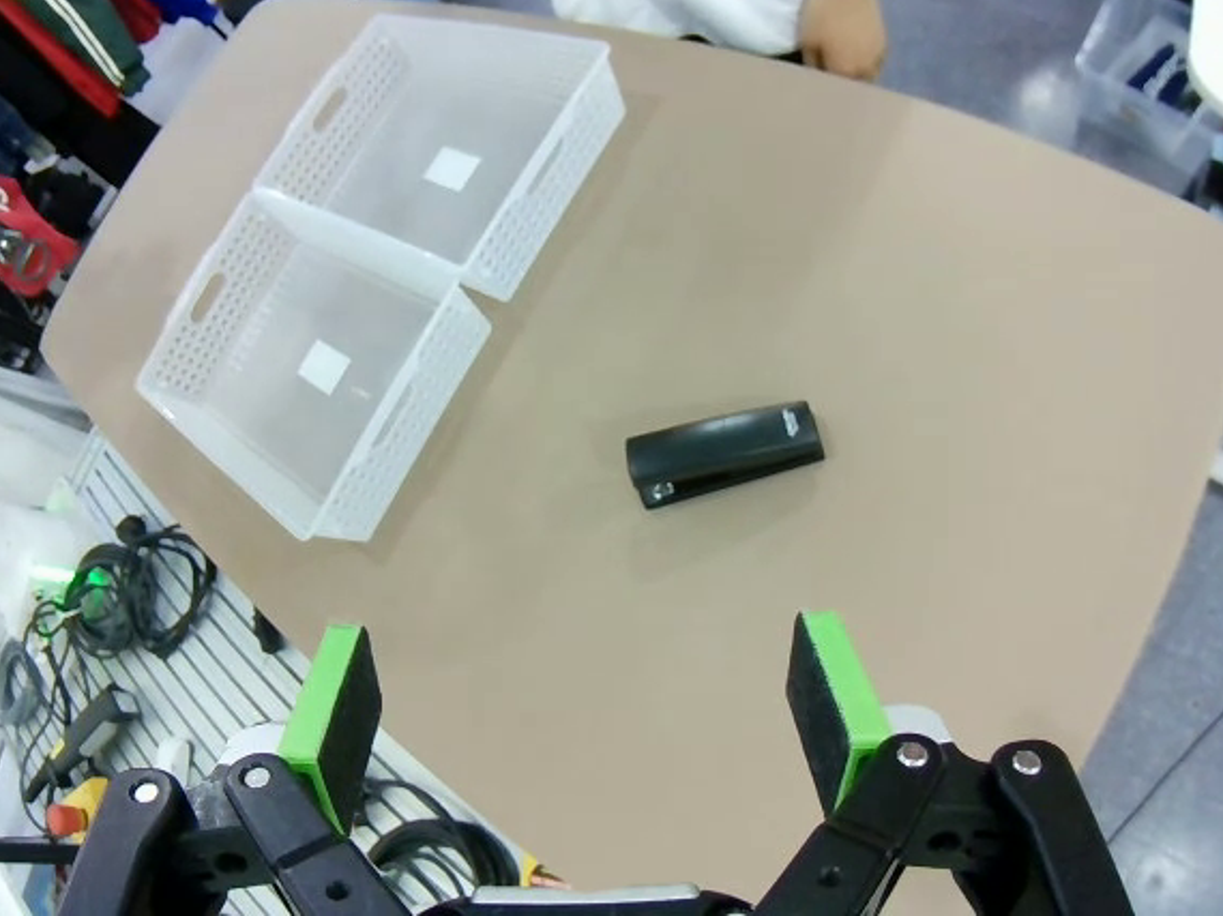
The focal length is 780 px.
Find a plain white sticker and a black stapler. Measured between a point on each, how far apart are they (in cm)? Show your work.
Plain white sticker: at (453, 166), depth ≈ 66.7 cm
Black stapler: at (679, 464), depth ≈ 45.5 cm
Gap across the image ≈ 30.2 cm
Depth gap = 66.7 - 45.5 = 21.2 cm
Straight-line distance = √(gap across the image² + depth gap²) = √(30.2² + 21.2²) = 36.9 cm
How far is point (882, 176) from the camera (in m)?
0.506
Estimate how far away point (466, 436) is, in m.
0.571
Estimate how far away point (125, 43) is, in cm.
148.6
